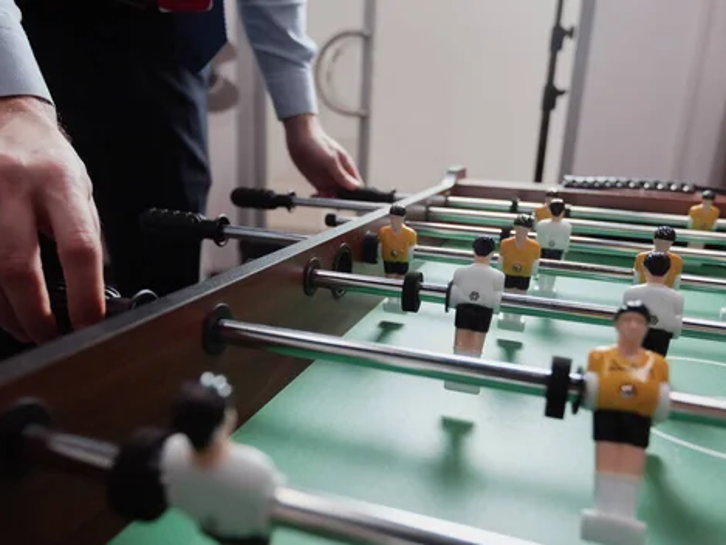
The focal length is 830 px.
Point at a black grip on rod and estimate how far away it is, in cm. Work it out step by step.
Position in the image: (184, 225)
Edges: (140, 220), (223, 229)
Size in pixels = √((223 − 140)² + (229 − 220)²) = 83 px
Actual size ≈ 10.0 cm
Distance from the camera = focal length × actual size ÷ size in pixels = 830 × 10.0 ÷ 83 = 100.0 cm
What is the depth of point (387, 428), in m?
0.726
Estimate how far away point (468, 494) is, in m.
0.635
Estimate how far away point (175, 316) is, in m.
0.621
